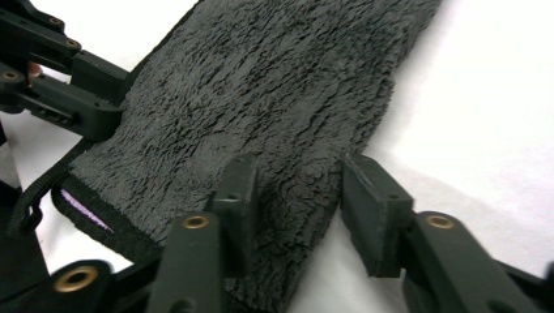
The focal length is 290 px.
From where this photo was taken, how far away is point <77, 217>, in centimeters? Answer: 14.0 centimeters
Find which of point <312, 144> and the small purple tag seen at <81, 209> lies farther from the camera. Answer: the small purple tag seen at <81, 209>
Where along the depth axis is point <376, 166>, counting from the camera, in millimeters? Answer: 85 millimeters
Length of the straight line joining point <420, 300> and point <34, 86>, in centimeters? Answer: 18.4 centimeters
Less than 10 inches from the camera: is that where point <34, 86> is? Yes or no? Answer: yes
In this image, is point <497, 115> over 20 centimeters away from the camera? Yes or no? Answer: no
